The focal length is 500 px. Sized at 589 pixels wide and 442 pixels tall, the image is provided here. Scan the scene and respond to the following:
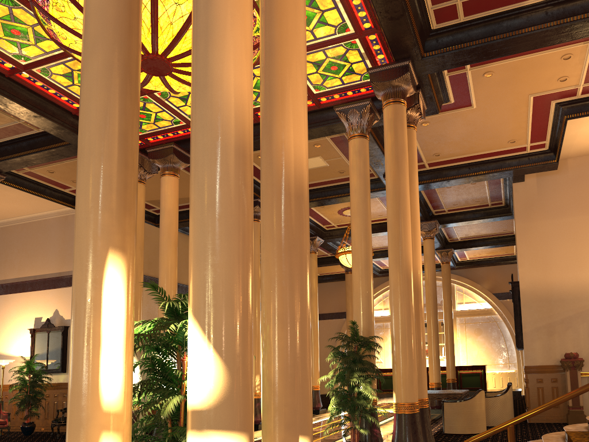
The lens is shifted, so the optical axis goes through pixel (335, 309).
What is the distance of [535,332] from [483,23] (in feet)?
24.1

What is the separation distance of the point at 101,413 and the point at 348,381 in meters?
4.60

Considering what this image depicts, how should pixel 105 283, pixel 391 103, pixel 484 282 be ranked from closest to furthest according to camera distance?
pixel 105 283
pixel 391 103
pixel 484 282

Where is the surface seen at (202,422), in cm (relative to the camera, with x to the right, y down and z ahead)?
(-65, 56, 252)

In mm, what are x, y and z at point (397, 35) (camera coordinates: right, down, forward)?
(818, -3733, 6813)

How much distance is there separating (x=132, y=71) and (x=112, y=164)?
659 millimetres

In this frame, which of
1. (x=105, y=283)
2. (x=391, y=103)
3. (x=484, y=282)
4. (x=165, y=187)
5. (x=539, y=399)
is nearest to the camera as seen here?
(x=105, y=283)

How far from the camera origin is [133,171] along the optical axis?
311 centimetres

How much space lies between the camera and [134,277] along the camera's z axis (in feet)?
10.1

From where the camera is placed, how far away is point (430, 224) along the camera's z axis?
15.4 m

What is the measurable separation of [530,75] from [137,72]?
7305mm

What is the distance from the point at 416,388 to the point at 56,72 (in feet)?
24.3

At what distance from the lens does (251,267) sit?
2.74 m

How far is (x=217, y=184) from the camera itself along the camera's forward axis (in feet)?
8.72

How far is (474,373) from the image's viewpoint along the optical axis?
66.6 ft

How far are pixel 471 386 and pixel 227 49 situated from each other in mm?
19147

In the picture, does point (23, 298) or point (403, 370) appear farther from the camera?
point (23, 298)

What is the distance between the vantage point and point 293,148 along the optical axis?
3517 millimetres

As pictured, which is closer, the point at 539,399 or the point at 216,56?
the point at 216,56

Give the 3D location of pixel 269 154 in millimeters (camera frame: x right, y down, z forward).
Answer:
(-469, -1094, 3519)

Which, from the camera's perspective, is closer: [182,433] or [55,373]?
[182,433]

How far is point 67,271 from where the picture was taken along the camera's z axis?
560 inches

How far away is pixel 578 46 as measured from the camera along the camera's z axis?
7672 millimetres
